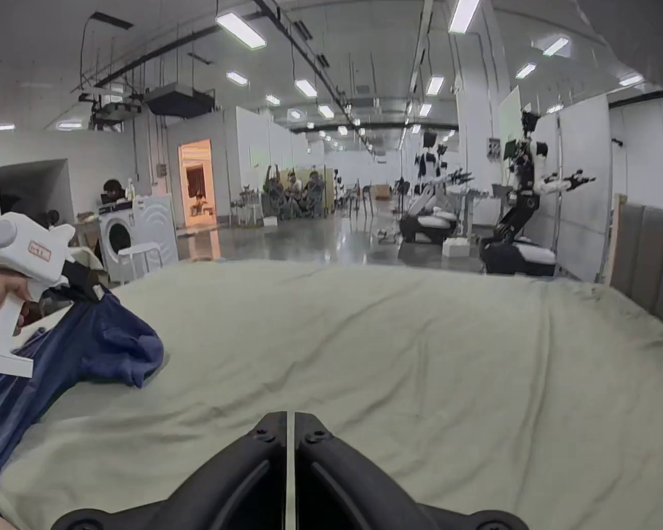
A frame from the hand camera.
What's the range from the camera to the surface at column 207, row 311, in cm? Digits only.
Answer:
68.6
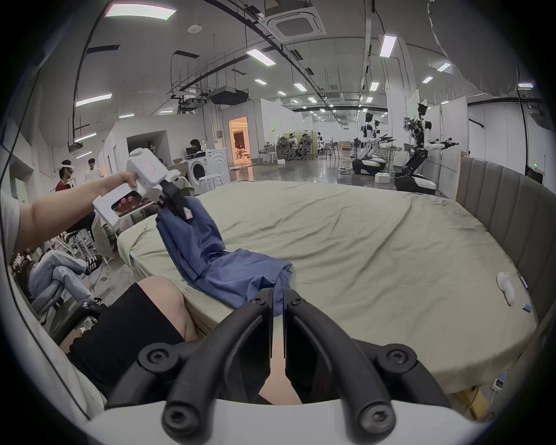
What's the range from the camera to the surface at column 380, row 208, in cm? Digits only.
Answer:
69.7
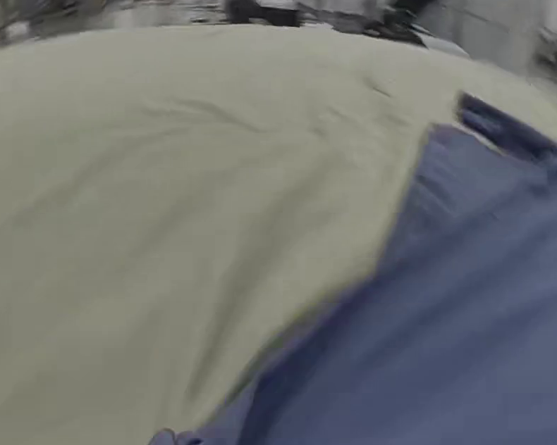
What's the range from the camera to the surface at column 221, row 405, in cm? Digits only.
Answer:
12.0
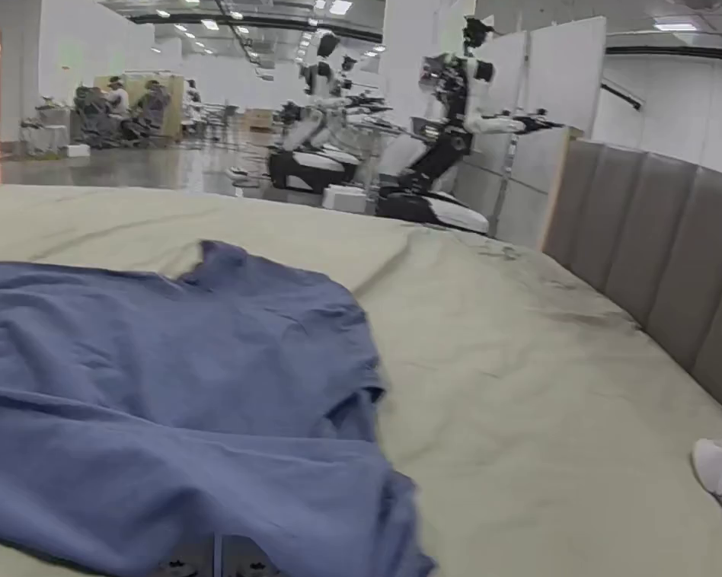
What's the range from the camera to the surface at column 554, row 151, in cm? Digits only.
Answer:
280.1
